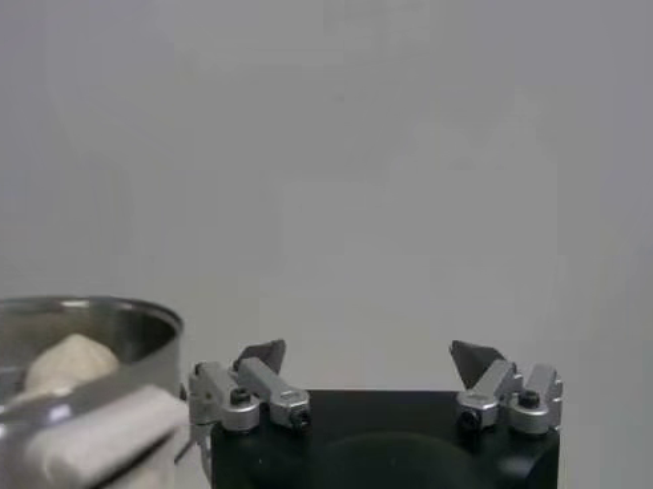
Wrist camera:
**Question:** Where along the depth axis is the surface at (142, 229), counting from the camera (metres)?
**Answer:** 0.679

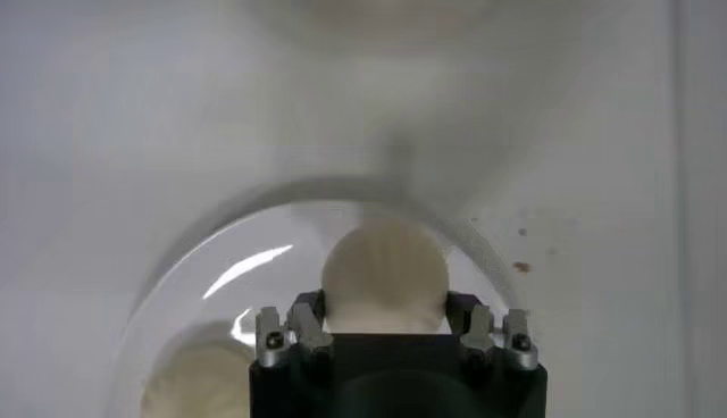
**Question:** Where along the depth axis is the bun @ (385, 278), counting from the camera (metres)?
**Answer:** 0.221

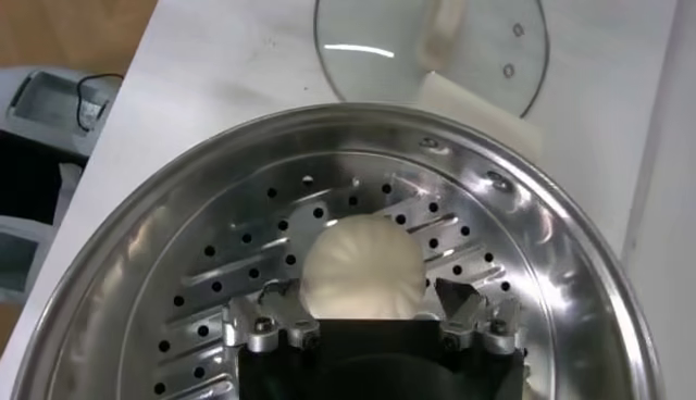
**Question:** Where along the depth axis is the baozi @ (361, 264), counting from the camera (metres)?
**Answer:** 0.209

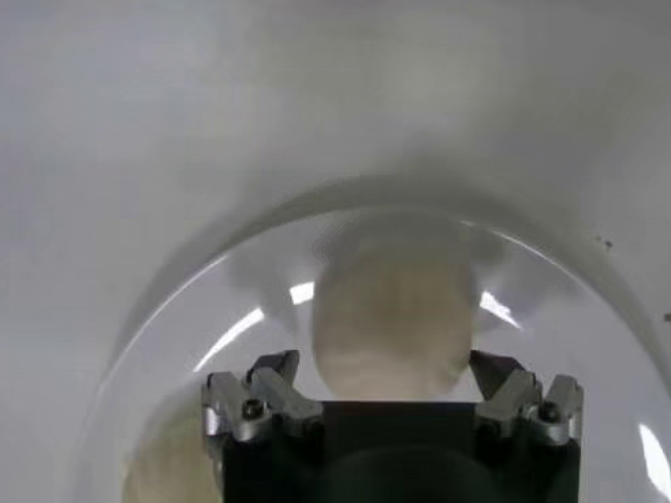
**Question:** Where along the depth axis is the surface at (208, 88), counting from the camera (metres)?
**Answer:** 0.254

